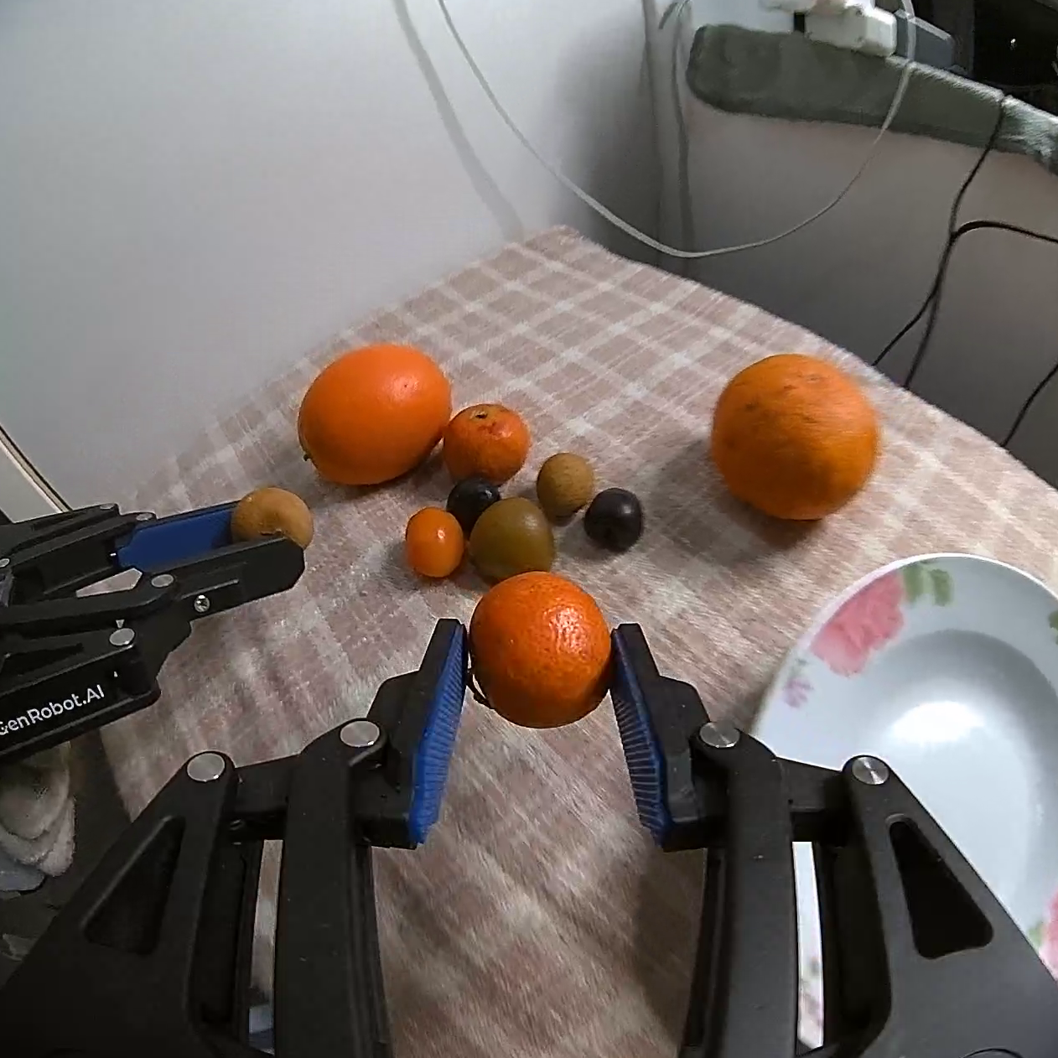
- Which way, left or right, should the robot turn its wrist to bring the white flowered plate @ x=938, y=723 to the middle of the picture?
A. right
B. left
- A
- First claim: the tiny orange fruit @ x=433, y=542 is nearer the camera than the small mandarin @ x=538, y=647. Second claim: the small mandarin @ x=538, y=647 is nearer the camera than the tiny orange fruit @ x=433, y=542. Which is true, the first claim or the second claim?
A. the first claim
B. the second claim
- B
